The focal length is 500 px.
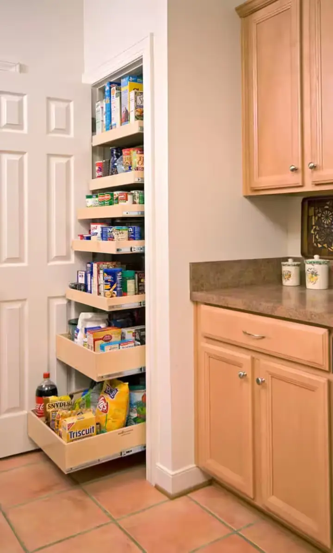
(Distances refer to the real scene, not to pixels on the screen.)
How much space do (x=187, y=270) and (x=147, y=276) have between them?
193 mm

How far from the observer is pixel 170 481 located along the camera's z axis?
2180mm

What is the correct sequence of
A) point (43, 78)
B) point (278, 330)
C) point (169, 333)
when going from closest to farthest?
point (278, 330) < point (169, 333) < point (43, 78)

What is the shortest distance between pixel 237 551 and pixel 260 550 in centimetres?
8

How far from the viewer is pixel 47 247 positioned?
2.65 metres

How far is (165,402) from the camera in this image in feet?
7.29

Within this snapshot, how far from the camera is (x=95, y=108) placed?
9.10 ft

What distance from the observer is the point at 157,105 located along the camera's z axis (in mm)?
2170

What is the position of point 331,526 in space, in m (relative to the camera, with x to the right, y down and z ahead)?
(0.55, 0.84, 1.69)

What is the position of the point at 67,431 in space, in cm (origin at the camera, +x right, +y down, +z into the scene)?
(-43, 68, 221)

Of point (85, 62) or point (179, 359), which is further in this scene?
point (85, 62)

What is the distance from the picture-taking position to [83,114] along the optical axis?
272 cm

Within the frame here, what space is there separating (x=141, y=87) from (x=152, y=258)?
82 centimetres

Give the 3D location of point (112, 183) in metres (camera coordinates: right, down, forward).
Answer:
(-0.27, -0.46, 2.47)

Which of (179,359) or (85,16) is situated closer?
(179,359)

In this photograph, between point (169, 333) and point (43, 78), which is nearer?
point (169, 333)

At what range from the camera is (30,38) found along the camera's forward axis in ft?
8.65

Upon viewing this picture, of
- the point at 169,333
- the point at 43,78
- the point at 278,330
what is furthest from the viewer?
the point at 43,78

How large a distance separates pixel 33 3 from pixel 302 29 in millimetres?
1442

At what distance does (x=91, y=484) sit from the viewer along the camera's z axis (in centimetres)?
230

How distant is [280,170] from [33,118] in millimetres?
1279

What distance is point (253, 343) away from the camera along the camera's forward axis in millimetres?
1945

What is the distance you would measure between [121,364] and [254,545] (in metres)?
0.91
